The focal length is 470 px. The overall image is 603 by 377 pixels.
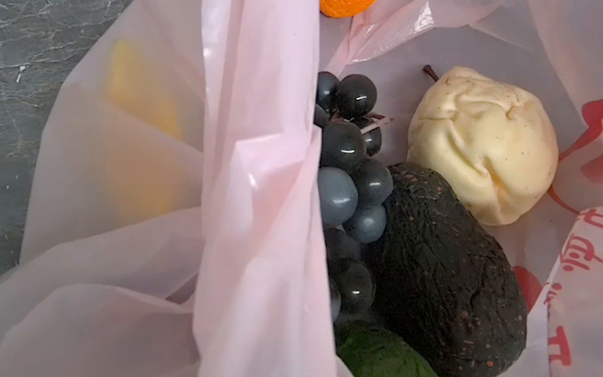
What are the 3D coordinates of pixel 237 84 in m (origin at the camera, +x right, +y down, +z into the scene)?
(-0.012, -0.018, 0.081)

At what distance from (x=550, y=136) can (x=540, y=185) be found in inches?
0.90

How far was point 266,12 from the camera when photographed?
0.084m

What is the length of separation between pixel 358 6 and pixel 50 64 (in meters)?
0.166

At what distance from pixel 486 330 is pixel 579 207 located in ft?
0.297

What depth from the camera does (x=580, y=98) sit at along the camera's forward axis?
0.229 meters

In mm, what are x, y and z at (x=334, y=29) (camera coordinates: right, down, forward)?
(19, -89, 268)

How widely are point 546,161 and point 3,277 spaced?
0.230 metres

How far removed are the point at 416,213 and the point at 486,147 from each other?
0.050 meters

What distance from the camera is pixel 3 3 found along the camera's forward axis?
0.206 m

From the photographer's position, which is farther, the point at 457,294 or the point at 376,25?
the point at 376,25

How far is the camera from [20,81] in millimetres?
197

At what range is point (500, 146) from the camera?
21.5 centimetres

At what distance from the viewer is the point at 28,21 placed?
208 mm

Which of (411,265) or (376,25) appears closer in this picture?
(411,265)

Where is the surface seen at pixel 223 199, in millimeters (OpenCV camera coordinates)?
(-13, 1, 77)

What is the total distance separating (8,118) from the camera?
19.0cm

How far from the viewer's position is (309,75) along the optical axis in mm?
86

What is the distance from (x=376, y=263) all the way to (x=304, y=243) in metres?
0.118

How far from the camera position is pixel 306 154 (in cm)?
8.3
